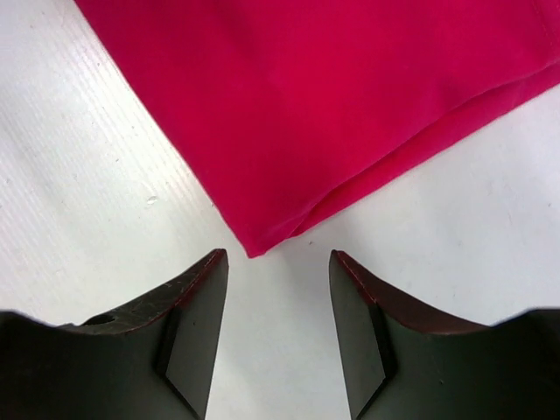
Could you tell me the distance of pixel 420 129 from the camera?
18.4 centimetres

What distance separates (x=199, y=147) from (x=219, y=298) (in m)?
0.093

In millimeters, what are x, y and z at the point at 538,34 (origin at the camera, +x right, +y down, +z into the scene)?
(137, -91, 179)

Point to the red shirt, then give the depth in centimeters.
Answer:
(315, 96), 18.1 centimeters

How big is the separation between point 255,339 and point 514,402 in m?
0.201

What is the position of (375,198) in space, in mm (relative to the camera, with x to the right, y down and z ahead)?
(58, -6, 202)

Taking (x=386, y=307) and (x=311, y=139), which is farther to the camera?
(x=311, y=139)

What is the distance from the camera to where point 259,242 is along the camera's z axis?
0.203m

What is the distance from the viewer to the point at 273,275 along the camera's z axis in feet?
0.700

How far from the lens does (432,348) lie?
0.048m

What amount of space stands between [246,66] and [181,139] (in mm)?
53

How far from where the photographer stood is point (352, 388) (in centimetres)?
10.3

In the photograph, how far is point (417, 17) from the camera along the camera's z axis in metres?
0.173

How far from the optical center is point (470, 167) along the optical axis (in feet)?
0.651

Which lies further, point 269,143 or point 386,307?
point 269,143

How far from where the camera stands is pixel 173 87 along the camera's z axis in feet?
0.607

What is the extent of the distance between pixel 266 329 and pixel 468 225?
0.461ft

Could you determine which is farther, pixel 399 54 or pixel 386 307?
pixel 399 54
